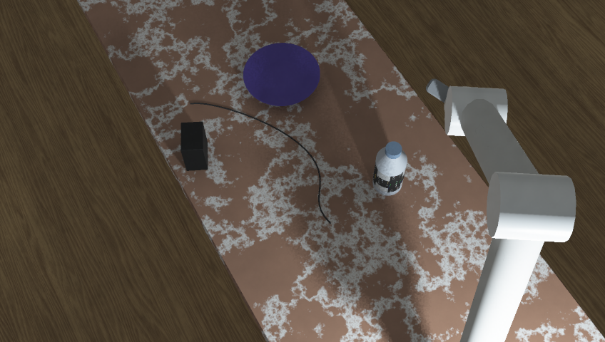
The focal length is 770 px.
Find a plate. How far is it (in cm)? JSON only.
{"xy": [281, 74], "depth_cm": 165.2}
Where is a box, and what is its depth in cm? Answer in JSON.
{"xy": [194, 146], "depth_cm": 147.8}
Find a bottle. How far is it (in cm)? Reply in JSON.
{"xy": [389, 169], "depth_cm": 143.0}
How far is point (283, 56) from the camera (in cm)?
166.8
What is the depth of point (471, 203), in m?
1.507
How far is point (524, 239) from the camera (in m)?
0.840
